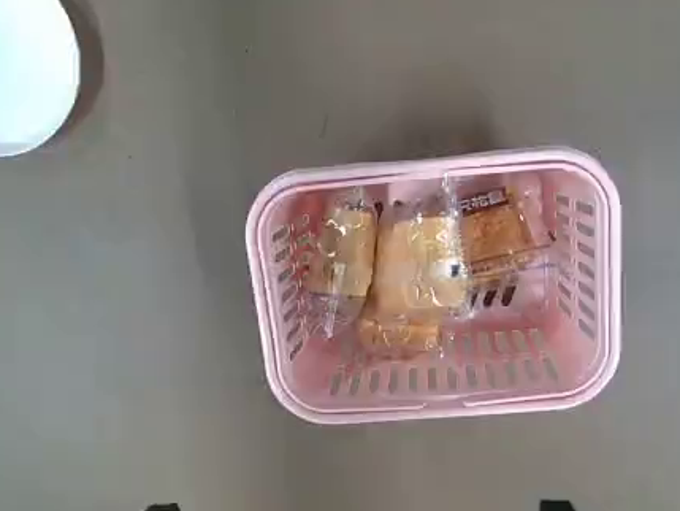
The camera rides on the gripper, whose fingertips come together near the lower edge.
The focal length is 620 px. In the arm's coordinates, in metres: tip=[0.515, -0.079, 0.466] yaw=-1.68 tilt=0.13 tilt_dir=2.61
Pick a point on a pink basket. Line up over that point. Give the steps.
Pink basket: pixel (536, 349)
Going straight down, the gripper lands at: (414, 254)
Gap right in the picture ≈ 0.106 m
Gap up in the picture ≈ -0.090 m
Picture right, in the arm's axes = (cos(yaw), sin(yaw)) = (cos(-1.68), sin(-1.68)) = (-0.109, -0.994)
Picture up, in the arm's axes = (-sin(yaw), cos(yaw)) = (0.994, -0.109)
Move = gap right × picture right + gap up × picture up = 0.106 × (-0.109, -0.994) + (-0.090) × (0.994, -0.109) = (-0.101, -0.096) m
New position = tip + move = (0.515, -0.079) + (-0.101, -0.096) = (0.414, -0.175) m
Distance to move = √((-0.101)² + (-0.096)²) = 0.139 m
Already lined up (within 0.02 m)? 0.139 ≥ 0.02, so no
